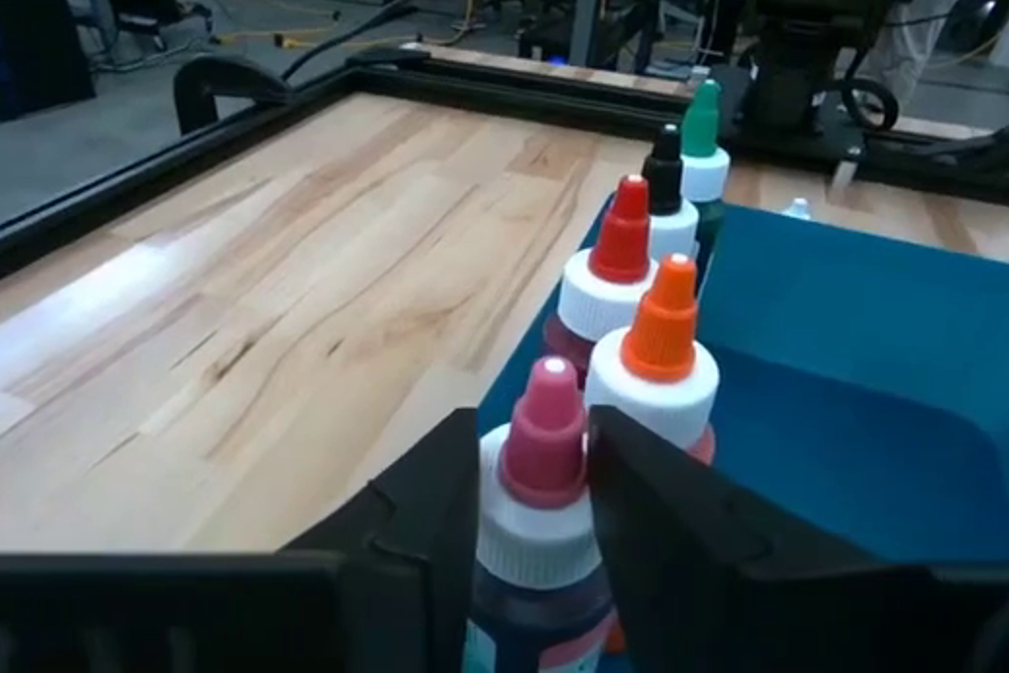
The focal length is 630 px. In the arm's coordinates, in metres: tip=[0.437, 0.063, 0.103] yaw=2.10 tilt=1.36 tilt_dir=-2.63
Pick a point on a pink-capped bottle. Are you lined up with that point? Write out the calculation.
Pink-capped bottle: at (539, 483)
Where the gripper would land if it went straight down: (538, 438)
Gap right in the picture ≈ -0.001 m
Gap up in the picture ≈ -0.012 m
Picture right, in the arm's axes = (cos(yaw), sin(yaw)) = (cos(2.10), sin(2.10)) = (-0.505, 0.863)
Picture up, in the arm's axes = (-sin(yaw), cos(yaw)) = (-0.863, -0.505)
Move = gap right × picture right + gap up × picture up = -0.001 × (-0.505, 0.863) + (-0.012) × (-0.863, -0.505) = (0.011, 0.005) m
Target = tip + move = (0.437, 0.063) + (0.011, 0.005) = (0.448, 0.068) m
Distance to move = √(0.011² + 0.005²) = 0.012 m
Lined up (within 0.02 m)? 0.012 < 0.02, so yes
